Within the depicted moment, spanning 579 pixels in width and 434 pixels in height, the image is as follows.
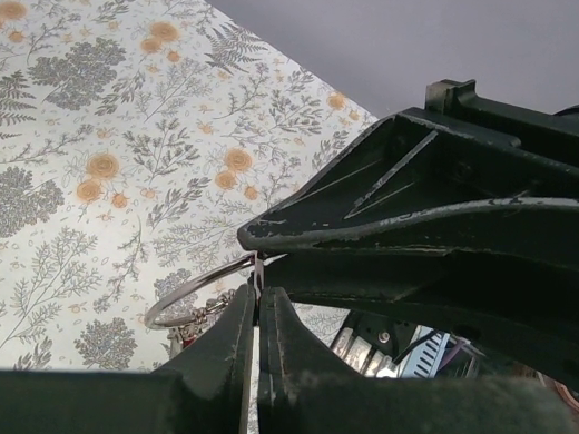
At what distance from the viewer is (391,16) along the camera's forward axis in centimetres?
68.9

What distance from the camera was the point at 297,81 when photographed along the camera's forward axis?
2.432 ft

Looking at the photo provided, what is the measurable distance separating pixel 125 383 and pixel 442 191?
0.141 meters

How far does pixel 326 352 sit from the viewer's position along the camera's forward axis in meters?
0.088

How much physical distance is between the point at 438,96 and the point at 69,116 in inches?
21.33

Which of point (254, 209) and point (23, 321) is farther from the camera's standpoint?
point (254, 209)

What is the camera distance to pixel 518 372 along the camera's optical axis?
58.6cm

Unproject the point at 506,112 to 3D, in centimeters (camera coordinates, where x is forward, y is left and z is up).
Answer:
(15.5, -7.5, 3.6)

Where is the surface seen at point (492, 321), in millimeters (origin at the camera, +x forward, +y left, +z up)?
(143, -66, -34)

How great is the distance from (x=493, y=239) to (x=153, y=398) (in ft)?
0.386

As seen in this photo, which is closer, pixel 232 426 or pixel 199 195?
pixel 232 426

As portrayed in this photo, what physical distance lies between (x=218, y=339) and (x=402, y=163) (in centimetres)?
9.6

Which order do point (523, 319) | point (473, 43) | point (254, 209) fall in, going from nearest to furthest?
point (523, 319), point (254, 209), point (473, 43)

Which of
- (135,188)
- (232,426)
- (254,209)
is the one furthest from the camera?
(254,209)

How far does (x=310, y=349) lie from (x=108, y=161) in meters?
0.534

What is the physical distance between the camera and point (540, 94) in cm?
66.2

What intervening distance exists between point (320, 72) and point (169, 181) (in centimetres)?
36.7

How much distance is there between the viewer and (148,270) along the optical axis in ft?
1.640

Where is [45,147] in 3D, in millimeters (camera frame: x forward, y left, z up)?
(536, 311, 89)

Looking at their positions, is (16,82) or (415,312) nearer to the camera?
(415,312)

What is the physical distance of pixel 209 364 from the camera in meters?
0.078

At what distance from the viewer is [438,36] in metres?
0.676

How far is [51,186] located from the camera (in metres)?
0.513
